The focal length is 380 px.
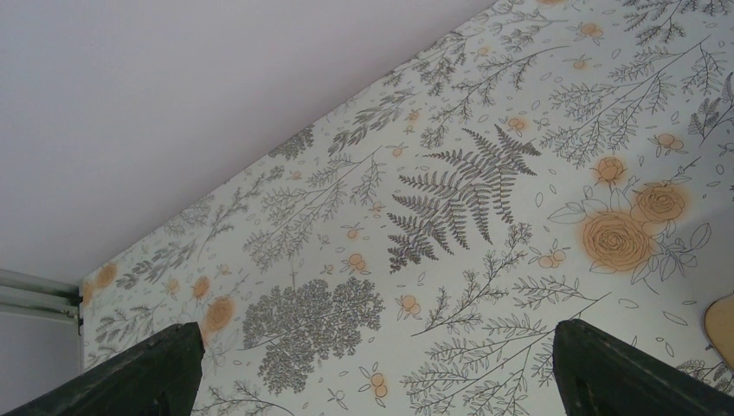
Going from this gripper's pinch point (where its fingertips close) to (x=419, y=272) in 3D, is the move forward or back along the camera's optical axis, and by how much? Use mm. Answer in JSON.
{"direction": "forward", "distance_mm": 203}

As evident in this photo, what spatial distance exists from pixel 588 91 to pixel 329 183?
24.1 centimetres

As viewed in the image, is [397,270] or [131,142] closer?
[397,270]

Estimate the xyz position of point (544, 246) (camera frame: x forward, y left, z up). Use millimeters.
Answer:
(274, -129, -29)

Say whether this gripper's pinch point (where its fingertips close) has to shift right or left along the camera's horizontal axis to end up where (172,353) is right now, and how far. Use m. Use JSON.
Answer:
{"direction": "left", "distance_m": 0.045}

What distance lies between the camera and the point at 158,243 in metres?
0.412

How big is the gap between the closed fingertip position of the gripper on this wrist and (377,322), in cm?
20.5

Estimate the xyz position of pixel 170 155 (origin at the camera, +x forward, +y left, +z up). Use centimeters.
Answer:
(38.4, 20.4, 5.3)

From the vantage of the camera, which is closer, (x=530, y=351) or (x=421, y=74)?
(x=530, y=351)

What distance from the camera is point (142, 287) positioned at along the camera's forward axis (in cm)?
39.3

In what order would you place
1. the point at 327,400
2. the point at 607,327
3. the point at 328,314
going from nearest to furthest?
the point at 607,327 → the point at 327,400 → the point at 328,314

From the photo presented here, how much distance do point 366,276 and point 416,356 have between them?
74 mm

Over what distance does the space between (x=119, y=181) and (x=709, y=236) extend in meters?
0.498

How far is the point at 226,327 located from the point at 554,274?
0.911 feet

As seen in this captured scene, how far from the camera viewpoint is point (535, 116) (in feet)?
1.050

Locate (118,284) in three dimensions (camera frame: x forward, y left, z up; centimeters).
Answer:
(40.7, 27.5, -8.5)

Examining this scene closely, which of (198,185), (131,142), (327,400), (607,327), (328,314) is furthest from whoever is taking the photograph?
(198,185)

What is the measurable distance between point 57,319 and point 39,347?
0.040m

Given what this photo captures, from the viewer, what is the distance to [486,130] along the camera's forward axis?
0.331 metres

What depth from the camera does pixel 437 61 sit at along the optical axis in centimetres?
38.4

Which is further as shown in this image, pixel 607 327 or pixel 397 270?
pixel 397 270

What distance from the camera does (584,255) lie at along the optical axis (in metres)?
0.262

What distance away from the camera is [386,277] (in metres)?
0.305

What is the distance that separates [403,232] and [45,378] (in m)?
0.403

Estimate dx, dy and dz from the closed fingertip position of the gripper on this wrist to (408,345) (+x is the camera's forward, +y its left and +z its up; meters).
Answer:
(0.182, -0.028, -0.068)

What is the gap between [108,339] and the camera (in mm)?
378

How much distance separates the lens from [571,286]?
0.841 ft
